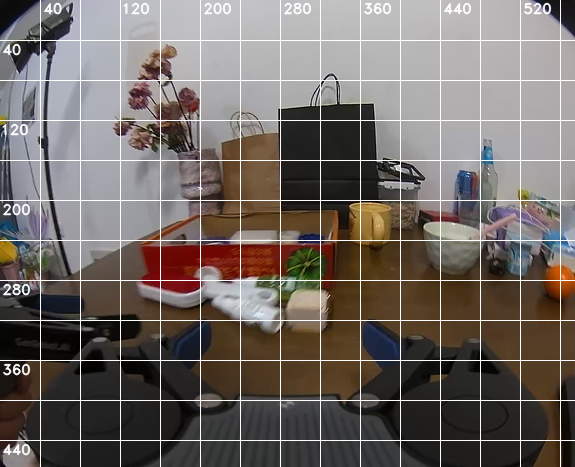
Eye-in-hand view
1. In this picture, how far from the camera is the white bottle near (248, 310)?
Approx. 30.4 centimeters
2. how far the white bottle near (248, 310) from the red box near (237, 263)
Approx. 11.1 centimeters
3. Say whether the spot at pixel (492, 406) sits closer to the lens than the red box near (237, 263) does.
Yes
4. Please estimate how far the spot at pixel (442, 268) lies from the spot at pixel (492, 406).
Approx. 42.4 centimeters
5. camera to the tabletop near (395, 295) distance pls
Approx. 36.0 centimeters
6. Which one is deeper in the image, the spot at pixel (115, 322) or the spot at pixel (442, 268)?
The spot at pixel (442, 268)
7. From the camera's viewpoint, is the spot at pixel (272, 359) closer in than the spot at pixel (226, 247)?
Yes
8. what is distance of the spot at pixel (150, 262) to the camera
Approx. 43.0 centimeters
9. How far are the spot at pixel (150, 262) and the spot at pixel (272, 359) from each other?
Approx. 30.0 centimeters
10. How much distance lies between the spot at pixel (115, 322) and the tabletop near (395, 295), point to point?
Approx. 34.1 centimeters
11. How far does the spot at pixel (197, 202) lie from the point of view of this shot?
Approx. 79.3 centimeters
